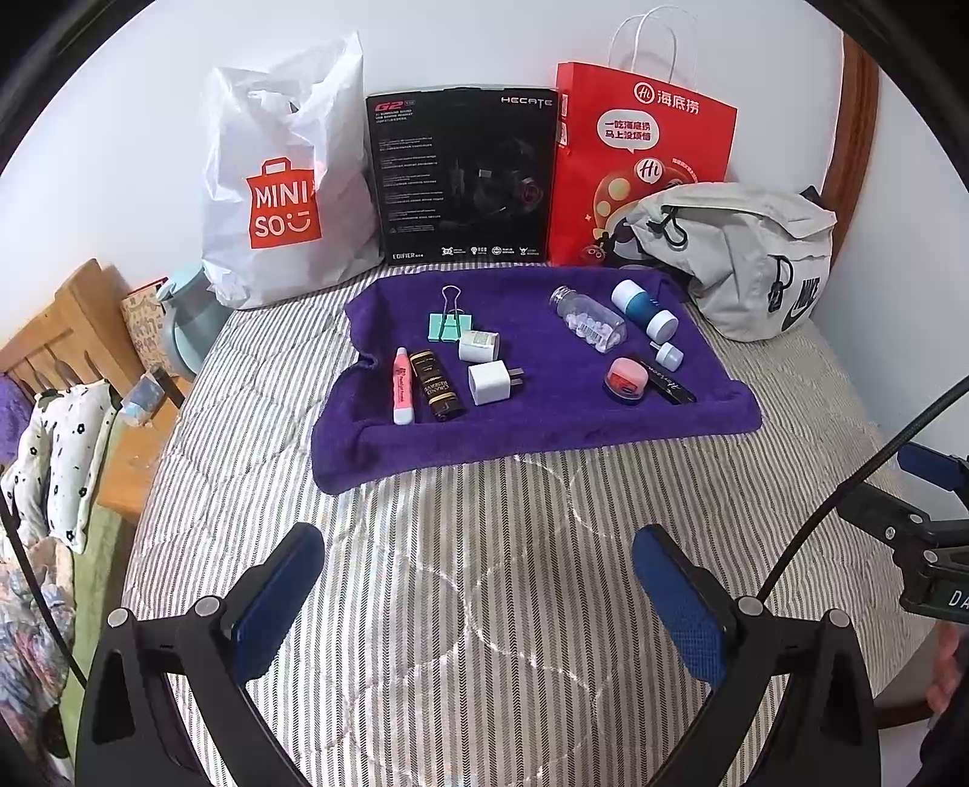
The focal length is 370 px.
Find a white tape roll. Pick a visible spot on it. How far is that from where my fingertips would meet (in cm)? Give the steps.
Where the fingertips would meet: pixel (478, 516), depth ≈ 13.1 cm
White tape roll: pixel (478, 345), depth ≈ 31.9 cm
Ahead = object depth - fingertip depth = 31.9 - 13.1 = 18.8 cm
Right of the fingertips ≈ -0.1 cm
Down from the fingertips ≈ -9.9 cm
Straight-line distance = √(ahead² + right² + down²) = √(18.8² + (-0.1)² + (-9.9)²) = 21.2 cm
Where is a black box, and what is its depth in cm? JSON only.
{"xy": [463, 181], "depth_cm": 37.1}
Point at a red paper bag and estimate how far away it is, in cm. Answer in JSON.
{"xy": [641, 164], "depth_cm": 32.3}
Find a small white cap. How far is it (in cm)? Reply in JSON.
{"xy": [669, 355], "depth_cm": 32.2}
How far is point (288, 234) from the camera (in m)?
0.334
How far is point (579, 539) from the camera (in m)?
0.245
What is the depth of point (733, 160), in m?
0.380
